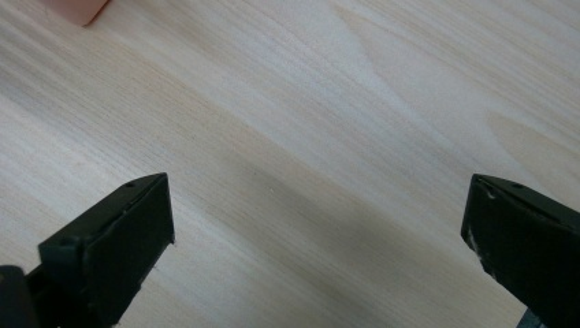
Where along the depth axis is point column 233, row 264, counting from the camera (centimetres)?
Approx. 13.2 cm
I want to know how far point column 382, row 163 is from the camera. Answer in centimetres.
Approx. 13.4 cm
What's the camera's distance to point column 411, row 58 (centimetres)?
Approx. 13.7 cm
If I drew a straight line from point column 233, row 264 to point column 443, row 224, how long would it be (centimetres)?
Approx. 9.6 cm
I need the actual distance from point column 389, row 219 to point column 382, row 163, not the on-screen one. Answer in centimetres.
Approx. 2.5 cm
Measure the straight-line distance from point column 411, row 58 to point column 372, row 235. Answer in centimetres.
Approx. 8.4 cm
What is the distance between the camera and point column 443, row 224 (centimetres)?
Approx. 13.2 cm
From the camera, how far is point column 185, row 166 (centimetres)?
Approx. 13.5 cm
